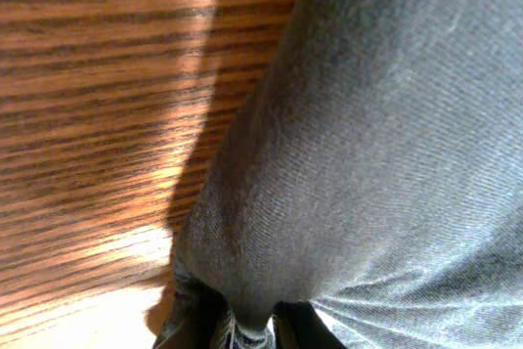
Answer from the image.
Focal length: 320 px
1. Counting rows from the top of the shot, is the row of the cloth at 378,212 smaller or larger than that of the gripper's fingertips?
smaller
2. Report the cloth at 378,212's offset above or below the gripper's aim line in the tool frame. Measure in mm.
25 millimeters up
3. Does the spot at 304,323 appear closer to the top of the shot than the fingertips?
no
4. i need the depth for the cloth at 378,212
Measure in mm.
86 millimeters
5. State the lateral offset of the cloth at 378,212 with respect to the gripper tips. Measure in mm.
34 millimeters right
